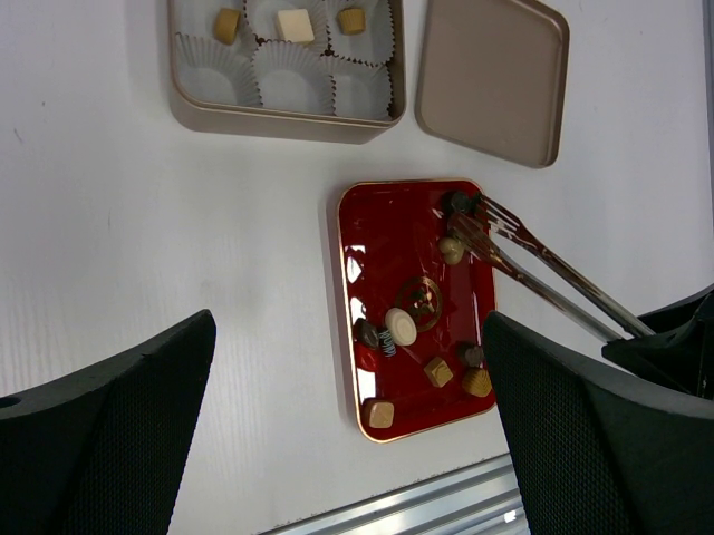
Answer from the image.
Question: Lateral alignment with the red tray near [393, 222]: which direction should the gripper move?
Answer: right

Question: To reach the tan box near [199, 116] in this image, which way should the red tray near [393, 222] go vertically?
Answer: up

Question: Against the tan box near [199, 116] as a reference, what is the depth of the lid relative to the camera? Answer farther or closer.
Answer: farther

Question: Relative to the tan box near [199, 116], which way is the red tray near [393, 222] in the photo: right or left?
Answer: right

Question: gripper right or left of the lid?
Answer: left

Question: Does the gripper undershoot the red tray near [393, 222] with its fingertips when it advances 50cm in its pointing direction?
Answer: No

